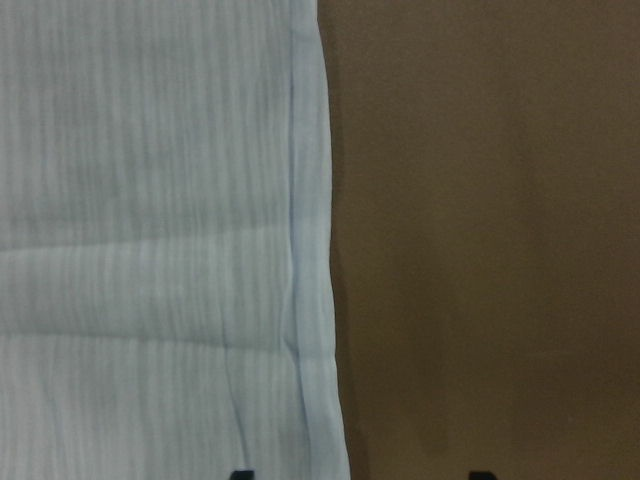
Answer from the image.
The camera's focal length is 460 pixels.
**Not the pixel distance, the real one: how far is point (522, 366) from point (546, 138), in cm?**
8.2 cm.

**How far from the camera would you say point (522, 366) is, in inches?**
6.4 in.

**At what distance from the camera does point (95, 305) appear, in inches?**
6.0 in.

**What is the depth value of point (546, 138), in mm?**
165 mm.

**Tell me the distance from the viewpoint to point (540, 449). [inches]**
6.4 in.

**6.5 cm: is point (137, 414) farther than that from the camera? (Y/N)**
Y.

